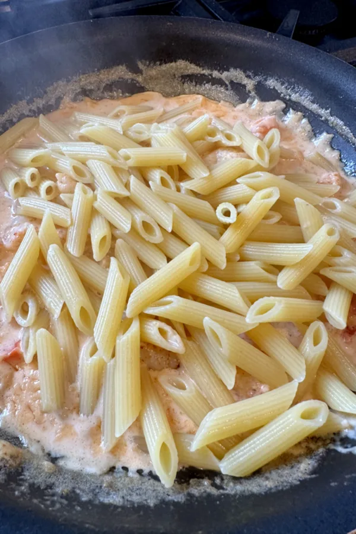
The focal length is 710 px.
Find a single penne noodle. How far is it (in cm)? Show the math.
Position in the image: (158, 432)
Endpoints: (142, 366), (169, 486)
Span in pixels = sqrt((169 - 142)^2 + (486 - 366)^2) = 123 px
Actual span ≈ 4.9 cm
Depth = focal length * actual span / span in pixels = 710 * 4.9 / 123 = 28.3 cm
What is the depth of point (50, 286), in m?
0.325
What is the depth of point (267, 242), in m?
0.341
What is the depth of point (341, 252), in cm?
33.8
